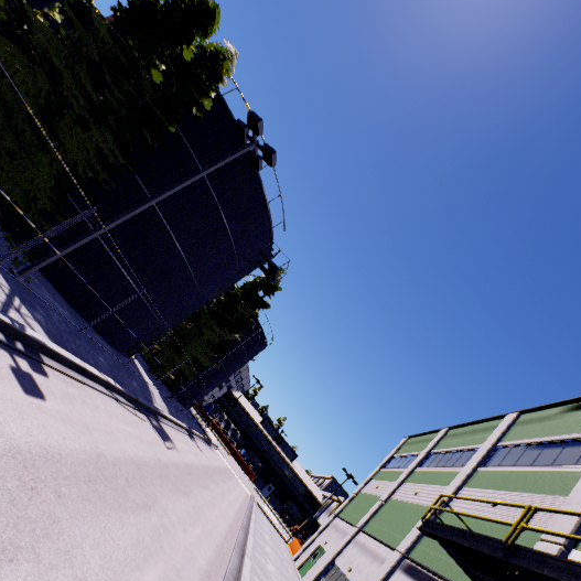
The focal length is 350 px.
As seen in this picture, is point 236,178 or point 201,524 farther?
point 236,178

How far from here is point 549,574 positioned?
5.53 m

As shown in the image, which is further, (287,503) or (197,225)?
(287,503)

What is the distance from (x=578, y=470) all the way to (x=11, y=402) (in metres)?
16.8

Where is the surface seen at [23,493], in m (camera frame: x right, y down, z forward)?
(-3.38, 2.56, 4.21)

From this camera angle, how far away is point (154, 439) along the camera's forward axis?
1353 cm

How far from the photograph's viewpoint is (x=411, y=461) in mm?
27839

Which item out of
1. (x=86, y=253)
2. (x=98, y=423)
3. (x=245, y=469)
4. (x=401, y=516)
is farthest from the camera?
(x=245, y=469)

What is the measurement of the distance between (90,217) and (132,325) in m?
6.54

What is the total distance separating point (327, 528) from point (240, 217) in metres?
26.7

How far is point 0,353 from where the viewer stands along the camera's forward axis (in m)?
6.44

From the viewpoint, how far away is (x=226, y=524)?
48.0 ft

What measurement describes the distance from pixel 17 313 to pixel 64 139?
6954mm

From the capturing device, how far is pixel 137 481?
8.28 meters

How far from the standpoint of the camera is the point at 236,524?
55.5 ft

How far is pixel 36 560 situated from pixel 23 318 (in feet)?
26.0

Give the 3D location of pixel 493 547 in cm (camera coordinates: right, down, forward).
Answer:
(414, 527, 710)

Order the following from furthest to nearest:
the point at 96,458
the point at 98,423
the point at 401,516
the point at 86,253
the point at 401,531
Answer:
the point at 401,516 > the point at 401,531 > the point at 86,253 > the point at 98,423 > the point at 96,458

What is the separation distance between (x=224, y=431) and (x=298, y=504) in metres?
20.4

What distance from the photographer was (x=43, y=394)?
6904mm

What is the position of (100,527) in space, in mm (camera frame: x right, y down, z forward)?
(-3012, 3750, 5275)

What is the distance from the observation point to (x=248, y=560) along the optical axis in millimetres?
11875

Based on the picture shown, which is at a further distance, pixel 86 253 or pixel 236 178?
pixel 236 178
